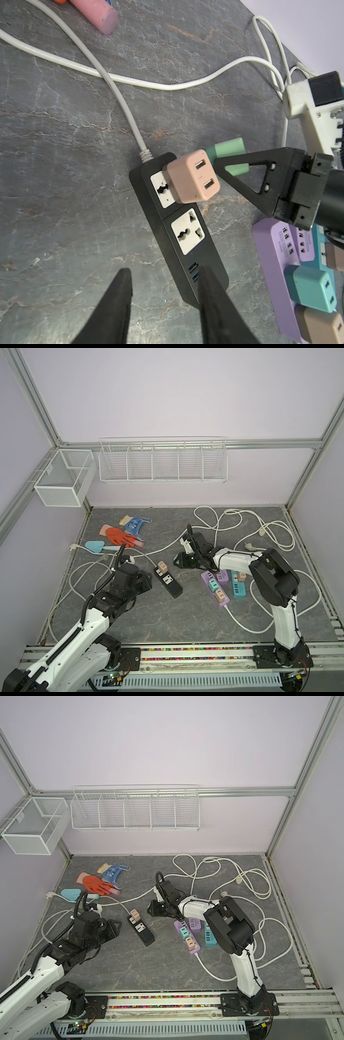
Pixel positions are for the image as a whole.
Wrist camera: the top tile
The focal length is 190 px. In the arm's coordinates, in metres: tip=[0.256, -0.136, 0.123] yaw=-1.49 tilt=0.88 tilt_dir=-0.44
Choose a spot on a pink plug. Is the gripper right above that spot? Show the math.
Pink plug: pixel (194, 177)
Spot straight below the gripper: (99, 253)
Error right in the picture ~ 0.055 m
Error up in the picture ~ 0.062 m
Picture right, in the arm's axes = (cos(yaw), sin(yaw)) = (cos(-1.49), sin(-1.49)) = (0.081, -0.997)
Picture up, in the arm's axes = (-sin(yaw), cos(yaw)) = (0.997, 0.081)
Move = error right * picture right + error up * picture up = 0.055 * (0.081, -0.997) + 0.062 * (0.997, 0.081) = (0.066, -0.050) m
Target = tip + move = (0.256, -0.136) + (0.066, -0.050) = (0.322, -0.186) m
Distance to move = sqrt(0.066**2 + (-0.050)**2) = 0.083 m
Lined up (within 0.02 m)? 0.083 >= 0.02, so no
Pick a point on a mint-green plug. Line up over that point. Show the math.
Mint-green plug: pixel (225, 147)
Spot straight below the gripper: (99, 253)
Error right in the picture ~ 0.132 m
Error up in the picture ~ 0.112 m
Picture right, in the arm's axes = (cos(yaw), sin(yaw)) = (cos(-1.49), sin(-1.49)) = (0.081, -0.997)
Picture up, in the arm's axes = (-sin(yaw), cos(yaw)) = (0.997, 0.081)
Move = error right * picture right + error up * picture up = 0.132 * (0.081, -0.997) + 0.112 * (0.997, 0.081) = (0.122, -0.123) m
Target = tip + move = (0.256, -0.136) + (0.122, -0.123) = (0.378, -0.259) m
Distance to move = sqrt(0.122**2 + (-0.123)**2) = 0.173 m
Lined up before the move (within 0.02 m)? 0.173 >= 0.02, so no
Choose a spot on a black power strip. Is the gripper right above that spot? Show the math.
Black power strip: pixel (180, 232)
Spot straight below the gripper: (99, 253)
Error right in the picture ~ 0.077 m
Error up in the picture ~ 0.018 m
Picture right, in the arm's axes = (cos(yaw), sin(yaw)) = (cos(-1.49), sin(-1.49)) = (0.081, -0.997)
Picture up, in the arm's axes = (-sin(yaw), cos(yaw)) = (0.997, 0.081)
Move = error right * picture right + error up * picture up = 0.077 * (0.081, -0.997) + 0.018 * (0.997, 0.081) = (0.024, -0.075) m
Target = tip + move = (0.256, -0.136) + (0.024, -0.075) = (0.280, -0.211) m
Distance to move = sqrt(0.024**2 + (-0.075)**2) = 0.079 m
Lined up (within 0.02 m)? 0.079 >= 0.02, so no
